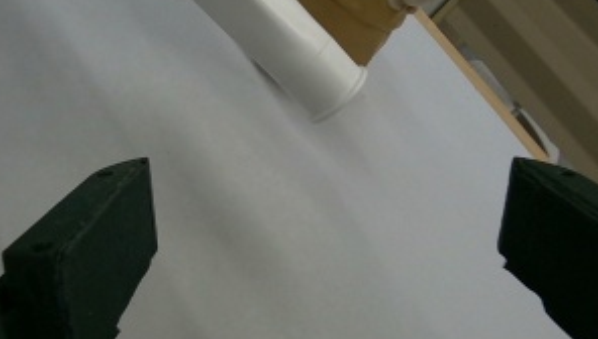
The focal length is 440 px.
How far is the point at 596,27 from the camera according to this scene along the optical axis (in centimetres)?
119.1

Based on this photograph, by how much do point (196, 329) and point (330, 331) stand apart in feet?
0.19

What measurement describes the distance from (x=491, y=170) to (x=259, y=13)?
0.28 meters

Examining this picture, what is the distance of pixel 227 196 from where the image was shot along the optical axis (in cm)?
19.4

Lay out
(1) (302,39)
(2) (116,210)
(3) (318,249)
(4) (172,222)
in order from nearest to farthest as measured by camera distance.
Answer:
(2) (116,210), (1) (302,39), (4) (172,222), (3) (318,249)

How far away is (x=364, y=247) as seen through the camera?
8.89 inches

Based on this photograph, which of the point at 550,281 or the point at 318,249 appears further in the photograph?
the point at 318,249

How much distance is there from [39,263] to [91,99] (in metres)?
0.14

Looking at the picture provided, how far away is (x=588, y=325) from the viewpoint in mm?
76

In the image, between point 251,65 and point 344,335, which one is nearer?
point 344,335

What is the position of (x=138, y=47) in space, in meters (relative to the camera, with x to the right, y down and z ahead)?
(-0.080, -0.061, 0.213)

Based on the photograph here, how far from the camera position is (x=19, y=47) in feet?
0.58

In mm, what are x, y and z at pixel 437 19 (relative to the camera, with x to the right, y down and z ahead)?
(456, -498, 1435)

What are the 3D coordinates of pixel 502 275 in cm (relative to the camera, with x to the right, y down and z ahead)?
(12.7, 6.6, 27.9)

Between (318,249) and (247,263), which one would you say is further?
(318,249)

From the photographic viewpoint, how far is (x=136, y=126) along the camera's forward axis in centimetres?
18.8

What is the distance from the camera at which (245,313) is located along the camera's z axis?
0.17 m

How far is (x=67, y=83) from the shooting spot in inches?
7.06

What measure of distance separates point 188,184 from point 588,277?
0.486 ft

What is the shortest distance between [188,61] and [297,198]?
0.09 metres

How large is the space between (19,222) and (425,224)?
20.7 centimetres

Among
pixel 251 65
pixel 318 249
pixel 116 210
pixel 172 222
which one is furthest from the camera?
pixel 251 65

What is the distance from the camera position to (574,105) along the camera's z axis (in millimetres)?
1275
